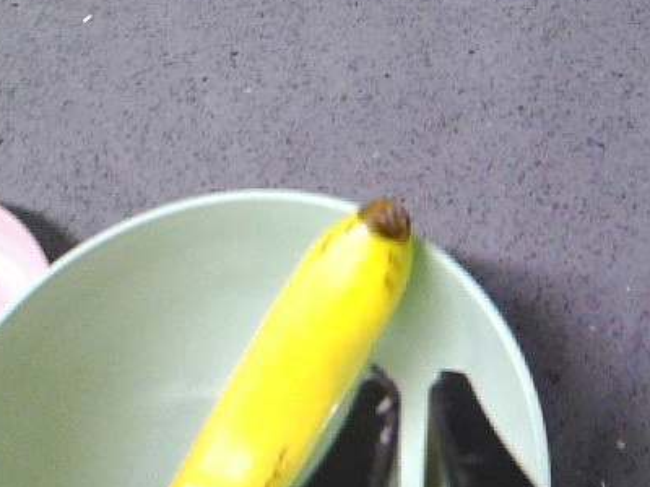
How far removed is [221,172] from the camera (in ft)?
1.361

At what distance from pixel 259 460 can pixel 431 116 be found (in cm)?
21.3

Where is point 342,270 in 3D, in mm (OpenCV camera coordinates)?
(5, 9, 254)

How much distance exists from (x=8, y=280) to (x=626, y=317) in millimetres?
284

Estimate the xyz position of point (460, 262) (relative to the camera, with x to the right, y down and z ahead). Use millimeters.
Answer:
(63, 9, 365)

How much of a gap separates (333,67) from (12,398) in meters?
0.239

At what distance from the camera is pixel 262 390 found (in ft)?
0.882

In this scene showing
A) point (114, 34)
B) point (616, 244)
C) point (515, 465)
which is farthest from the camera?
point (114, 34)

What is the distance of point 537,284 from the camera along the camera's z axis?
35.3cm

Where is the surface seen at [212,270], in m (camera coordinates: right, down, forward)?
(-0.043, 0.010, 0.311)

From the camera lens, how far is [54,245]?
0.409 m

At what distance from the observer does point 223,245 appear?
11.90 inches

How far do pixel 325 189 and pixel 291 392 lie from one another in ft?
0.503

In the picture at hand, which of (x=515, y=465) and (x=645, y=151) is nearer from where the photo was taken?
(x=515, y=465)

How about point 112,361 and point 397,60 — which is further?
point 397,60

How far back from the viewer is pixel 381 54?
437 mm

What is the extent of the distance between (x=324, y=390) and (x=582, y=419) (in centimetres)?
12.1

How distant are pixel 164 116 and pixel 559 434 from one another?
0.262 m

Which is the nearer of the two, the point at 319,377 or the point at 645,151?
the point at 319,377

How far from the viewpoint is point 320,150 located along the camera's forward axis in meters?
0.411

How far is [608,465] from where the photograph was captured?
0.310m

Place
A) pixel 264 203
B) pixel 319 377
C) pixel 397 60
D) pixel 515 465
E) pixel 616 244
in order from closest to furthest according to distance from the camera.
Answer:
pixel 515 465 < pixel 319 377 < pixel 264 203 < pixel 616 244 < pixel 397 60

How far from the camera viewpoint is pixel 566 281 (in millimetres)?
351
